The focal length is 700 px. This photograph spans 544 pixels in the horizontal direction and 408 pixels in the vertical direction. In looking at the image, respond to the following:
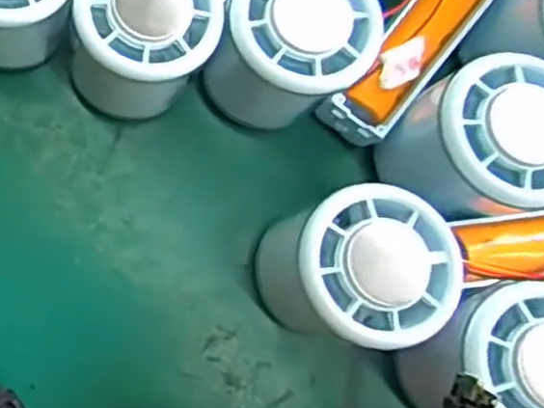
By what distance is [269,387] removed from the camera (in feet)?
1.050

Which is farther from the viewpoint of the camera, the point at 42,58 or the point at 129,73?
the point at 42,58

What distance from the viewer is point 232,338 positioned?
0.317 metres

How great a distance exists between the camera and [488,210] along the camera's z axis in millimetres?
313

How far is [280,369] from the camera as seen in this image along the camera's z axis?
12.61 inches

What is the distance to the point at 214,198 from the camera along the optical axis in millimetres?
322

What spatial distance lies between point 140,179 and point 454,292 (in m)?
0.130

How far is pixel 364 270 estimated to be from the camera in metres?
0.269

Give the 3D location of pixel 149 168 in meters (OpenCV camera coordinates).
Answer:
(-0.055, -0.016, 0.317)

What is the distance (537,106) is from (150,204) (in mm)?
151

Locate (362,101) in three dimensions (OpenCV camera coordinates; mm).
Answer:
(34, -44, 319)

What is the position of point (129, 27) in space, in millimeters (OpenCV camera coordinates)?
(-53, -66, 258)

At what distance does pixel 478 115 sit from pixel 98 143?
149 millimetres

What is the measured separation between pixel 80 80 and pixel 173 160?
0.056 m

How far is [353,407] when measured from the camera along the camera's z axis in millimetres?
326

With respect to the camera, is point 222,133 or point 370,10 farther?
point 222,133

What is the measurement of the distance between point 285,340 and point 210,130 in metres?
0.097

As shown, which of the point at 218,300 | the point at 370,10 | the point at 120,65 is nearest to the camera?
the point at 120,65

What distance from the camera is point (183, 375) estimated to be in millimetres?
313

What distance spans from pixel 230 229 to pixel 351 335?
0.257ft

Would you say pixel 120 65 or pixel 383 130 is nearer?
pixel 120 65

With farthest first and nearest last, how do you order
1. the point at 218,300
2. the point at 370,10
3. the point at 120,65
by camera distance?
the point at 218,300, the point at 370,10, the point at 120,65

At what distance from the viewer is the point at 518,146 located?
28.7 cm
